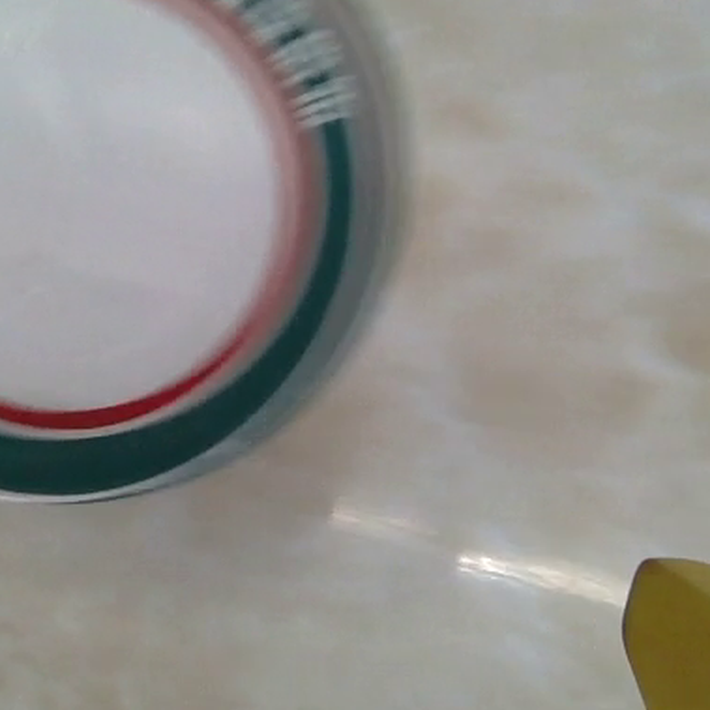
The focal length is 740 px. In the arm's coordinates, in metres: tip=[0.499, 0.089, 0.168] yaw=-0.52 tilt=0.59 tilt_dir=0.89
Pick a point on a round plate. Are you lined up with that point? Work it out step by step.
Round plate: pixel (64, 133)
Spot straight below the gripper: (209, 482)
Error right in the image ≈ -0.047 m
Error up in the image ≈ 0.108 m
Image right, in the arm's axes = (cos(yaw), sin(yaw)) = (cos(-0.52), sin(-0.52)) = (0.868, -0.497)
Image up, in the arm's axes = (-sin(yaw), cos(yaw)) = (0.497, 0.868)
Move = error right · image right + error up · image up = -0.047 · (0.868, -0.497) + 0.108 · (0.497, 0.868) = (0.013, 0.117) m
Goal = tip + move = (0.499, 0.089) + (0.013, 0.117) = (0.512, 0.206) m
Distance to move = √(0.013² + 0.117²) = 0.118 m
Lined up (within 0.02 m)? 0.118 ≥ 0.02, so no
